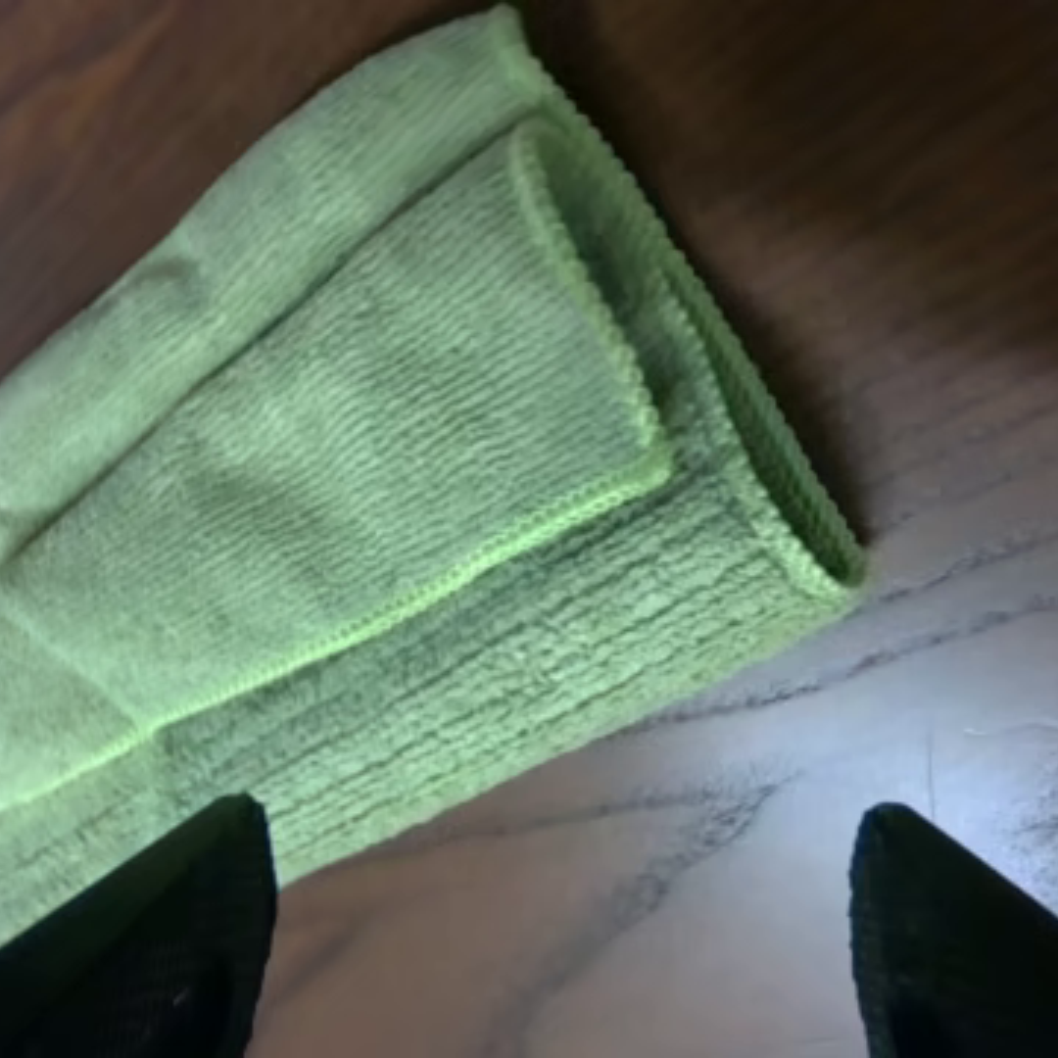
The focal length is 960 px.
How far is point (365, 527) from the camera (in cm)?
16.2
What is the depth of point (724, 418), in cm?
13.7
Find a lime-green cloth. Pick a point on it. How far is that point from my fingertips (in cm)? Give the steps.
Where the fingertips would meet: at (553, 874), depth ≈ 9.5 cm
Lime-green cloth: at (377, 509), depth ≈ 16.0 cm
Ahead = object depth - fingertip depth = 16.0 - 9.5 = 6.5 cm
Right of the fingertips ≈ -3.0 cm
Down from the fingertips ≈ -3.7 cm
Straight-line distance = √(ahead² + right² + down²) = √(6.5² + (-3.0)² + (-3.7)²) = 8.1 cm
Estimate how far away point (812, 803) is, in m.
0.17
